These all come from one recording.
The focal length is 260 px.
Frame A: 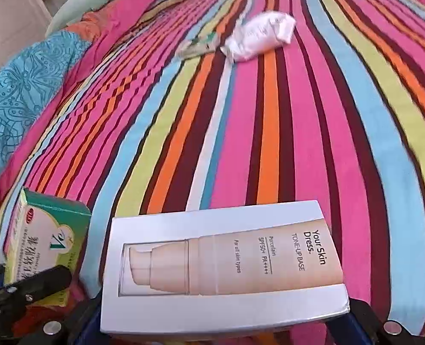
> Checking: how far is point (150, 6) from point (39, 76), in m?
0.51 m
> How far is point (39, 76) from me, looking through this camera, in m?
0.53 m
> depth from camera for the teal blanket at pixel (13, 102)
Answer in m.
0.45 m
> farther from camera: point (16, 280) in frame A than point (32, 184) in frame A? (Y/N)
N
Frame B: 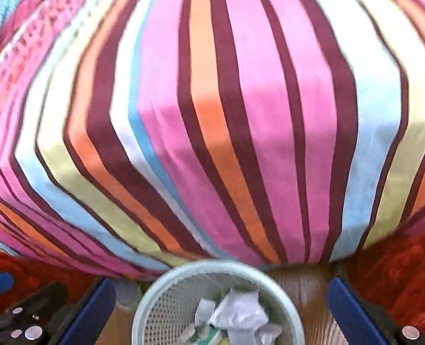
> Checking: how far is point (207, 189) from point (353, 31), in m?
0.16 m
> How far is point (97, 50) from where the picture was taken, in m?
0.20 m
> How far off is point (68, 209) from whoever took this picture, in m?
0.23 m
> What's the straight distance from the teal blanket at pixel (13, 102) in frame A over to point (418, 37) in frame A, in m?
0.80 m
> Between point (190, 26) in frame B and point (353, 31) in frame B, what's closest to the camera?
point (353, 31) in frame B
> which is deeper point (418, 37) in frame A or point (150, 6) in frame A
point (150, 6) in frame A
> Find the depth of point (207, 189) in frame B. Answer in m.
0.20 m
